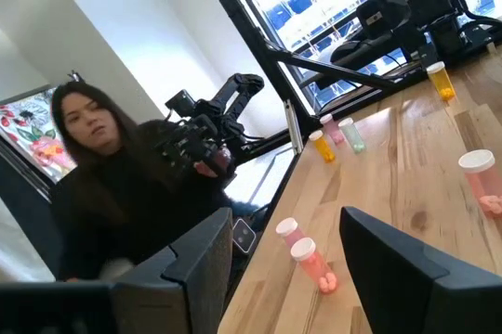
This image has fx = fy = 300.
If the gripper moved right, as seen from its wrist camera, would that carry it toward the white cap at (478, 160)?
Yes.
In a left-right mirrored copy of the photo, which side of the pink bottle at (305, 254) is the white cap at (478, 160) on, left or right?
Left.
